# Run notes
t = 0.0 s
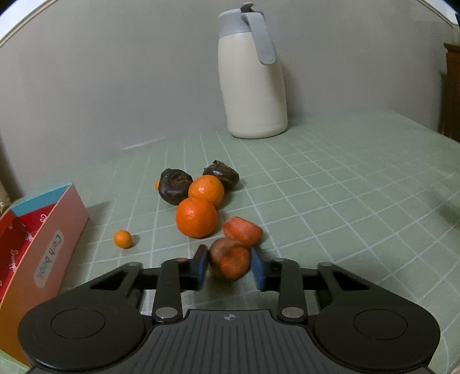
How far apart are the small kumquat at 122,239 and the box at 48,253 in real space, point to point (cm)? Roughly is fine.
9cm

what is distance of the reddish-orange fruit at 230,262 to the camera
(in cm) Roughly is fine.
14cm

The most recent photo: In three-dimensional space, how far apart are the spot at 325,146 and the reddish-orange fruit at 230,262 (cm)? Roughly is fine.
28cm

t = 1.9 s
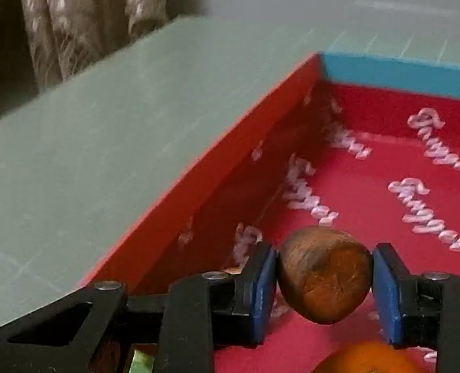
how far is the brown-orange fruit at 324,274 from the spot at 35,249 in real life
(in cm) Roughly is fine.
19cm

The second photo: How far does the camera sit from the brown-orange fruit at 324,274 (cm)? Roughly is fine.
13cm

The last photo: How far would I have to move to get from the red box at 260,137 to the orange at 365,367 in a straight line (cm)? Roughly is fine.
15cm

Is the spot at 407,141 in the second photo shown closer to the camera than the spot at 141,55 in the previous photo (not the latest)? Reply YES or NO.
YES

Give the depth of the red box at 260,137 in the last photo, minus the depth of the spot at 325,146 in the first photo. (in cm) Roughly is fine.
-7cm

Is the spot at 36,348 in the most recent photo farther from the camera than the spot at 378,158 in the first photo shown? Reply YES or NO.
NO

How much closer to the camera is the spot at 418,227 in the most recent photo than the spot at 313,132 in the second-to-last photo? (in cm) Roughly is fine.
16cm

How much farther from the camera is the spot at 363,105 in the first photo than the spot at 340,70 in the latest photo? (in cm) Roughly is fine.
21cm

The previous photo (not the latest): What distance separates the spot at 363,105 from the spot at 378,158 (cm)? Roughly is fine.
37cm

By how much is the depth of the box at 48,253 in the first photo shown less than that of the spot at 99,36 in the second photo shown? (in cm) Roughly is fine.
49cm

